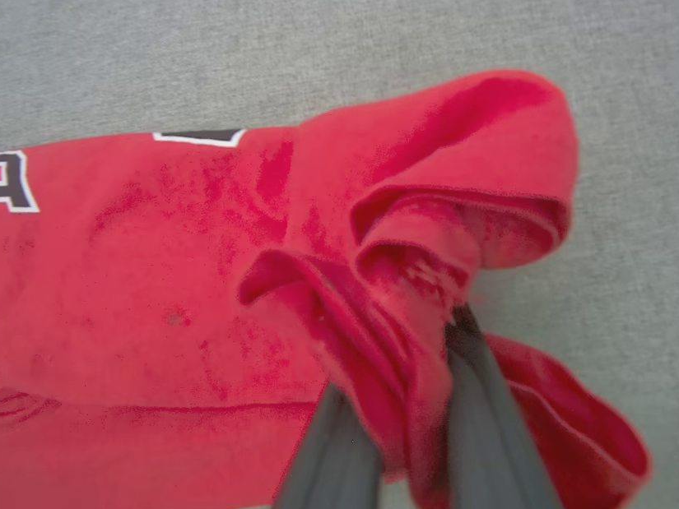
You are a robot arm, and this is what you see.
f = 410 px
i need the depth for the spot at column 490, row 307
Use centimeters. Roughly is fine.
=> Depth: 13 centimetres.
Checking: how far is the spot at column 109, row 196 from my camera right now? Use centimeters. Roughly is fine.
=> 16 centimetres, roughly.
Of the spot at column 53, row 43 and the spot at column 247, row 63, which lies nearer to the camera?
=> The spot at column 247, row 63 is closest.
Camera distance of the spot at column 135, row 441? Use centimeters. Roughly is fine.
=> 15 centimetres.
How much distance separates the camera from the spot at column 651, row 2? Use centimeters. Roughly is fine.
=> It's about 14 centimetres away.
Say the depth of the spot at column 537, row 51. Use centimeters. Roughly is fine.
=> Approximately 14 centimetres.
